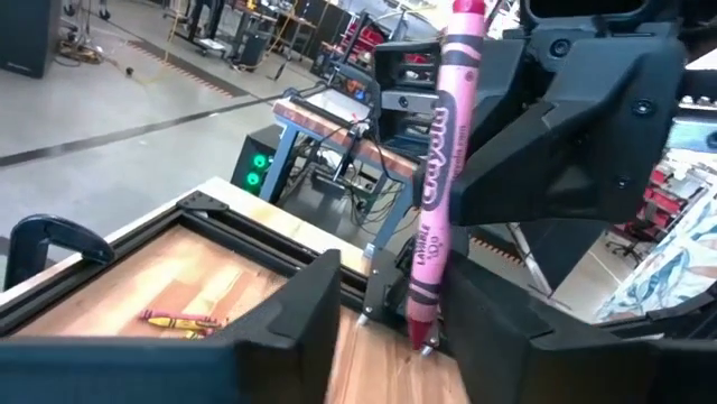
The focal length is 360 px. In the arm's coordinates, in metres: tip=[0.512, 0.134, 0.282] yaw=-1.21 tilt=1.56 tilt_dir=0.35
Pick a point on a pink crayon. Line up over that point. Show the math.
Pink crayon: pixel (462, 48)
Spot straight below the gripper: (394, 268)
Gap right in the picture ~ -0.013 m (measured parallel to the ground, though from here the point appears right of the landing spot)
Gap up in the picture ~ -0.006 m (measured parallel to the ground, though from here the point appears above the landing spot)
Picture right, in the arm's axes = (cos(yaw), sin(yaw)) = (cos(-1.21), sin(-1.21)) = (0.353, -0.936)
Picture up, in the arm's axes = (-sin(yaw), cos(yaw)) = (0.936, 0.353)
Move = gap right * picture right + gap up * picture up = -0.013 * (0.353, -0.936) + (-0.006) * (0.936, 0.353) = (-0.010, 0.010) m
Goal = tip + move = (0.512, 0.134) + (-0.010, 0.010) = (0.502, 0.144) m
Distance to move = sqrt((-0.010)**2 + 0.010**2) = 0.014 m
Lined up before the move (within 0.02 m)? 0.014 < 0.02, so yes
